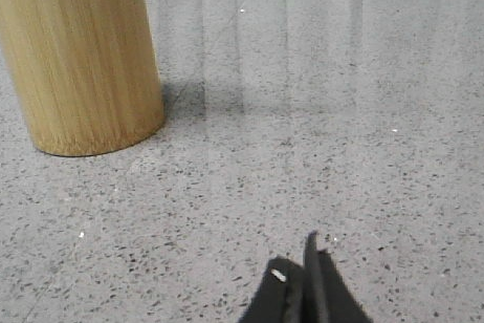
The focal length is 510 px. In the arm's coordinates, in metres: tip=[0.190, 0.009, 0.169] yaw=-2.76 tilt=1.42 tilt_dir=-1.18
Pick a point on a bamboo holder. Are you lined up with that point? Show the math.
Bamboo holder: pixel (69, 25)
Where the gripper would land if lowered straight down: below the picture
Gap right in the picture ≈ -0.113 m
Gap up in the picture ≈ 0.173 m
Picture right, in the arm's axes = (cos(yaw), sin(yaw)) = (cos(-2.76), sin(-2.76)) = (-0.928, -0.372)
Picture up, in the arm's axes = (-sin(yaw), cos(yaw)) = (0.372, -0.928)
Move = gap right · picture right + gap up · picture up = -0.113 · (-0.928, -0.372) + 0.173 · (0.372, -0.928) = (0.169, -0.119) m
Goal = tip + move = (0.190, 0.009) + (0.169, -0.119) = (0.359, -0.110) m
Length of the move = √(0.169² + (-0.119)²) = 0.207 m
Lined up (within 0.02 m)? 0.207 ≥ 0.02, so no
